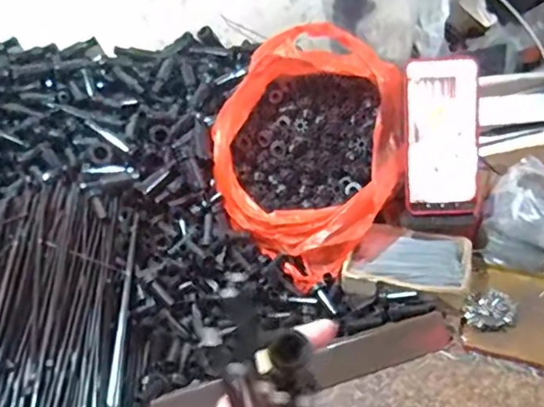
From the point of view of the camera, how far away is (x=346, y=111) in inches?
26.73

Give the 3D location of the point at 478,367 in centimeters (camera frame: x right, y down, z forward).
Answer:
(19.4, 15.5, 50.6)

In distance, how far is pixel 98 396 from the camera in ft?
1.58

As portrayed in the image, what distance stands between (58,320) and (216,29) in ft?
1.72

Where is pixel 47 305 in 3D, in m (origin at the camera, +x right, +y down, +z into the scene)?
(-0.200, 0.091, 0.508)

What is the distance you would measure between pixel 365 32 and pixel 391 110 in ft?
0.74

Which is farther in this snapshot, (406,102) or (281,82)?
(281,82)

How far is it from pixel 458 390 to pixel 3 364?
0.39m

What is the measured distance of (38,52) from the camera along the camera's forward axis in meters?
0.82

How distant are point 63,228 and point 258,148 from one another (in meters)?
0.23

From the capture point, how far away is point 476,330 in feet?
1.74

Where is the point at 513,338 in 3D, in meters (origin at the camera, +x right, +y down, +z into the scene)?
(0.233, 0.131, 0.518)

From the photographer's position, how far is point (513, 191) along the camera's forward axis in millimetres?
583

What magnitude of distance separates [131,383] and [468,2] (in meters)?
0.79

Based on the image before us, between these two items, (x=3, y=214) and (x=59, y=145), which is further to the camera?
(x=59, y=145)

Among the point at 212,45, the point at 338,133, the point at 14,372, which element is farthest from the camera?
the point at 212,45

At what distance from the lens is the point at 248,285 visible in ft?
1.88

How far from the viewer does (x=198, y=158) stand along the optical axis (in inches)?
25.23

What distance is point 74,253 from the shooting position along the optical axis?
55.8 cm

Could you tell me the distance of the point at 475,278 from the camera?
1.914 feet

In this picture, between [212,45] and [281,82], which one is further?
[212,45]

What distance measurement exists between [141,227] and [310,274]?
18.9 cm

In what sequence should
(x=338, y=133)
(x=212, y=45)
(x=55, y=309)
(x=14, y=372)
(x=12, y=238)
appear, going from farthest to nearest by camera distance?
(x=212, y=45) → (x=338, y=133) → (x=12, y=238) → (x=55, y=309) → (x=14, y=372)
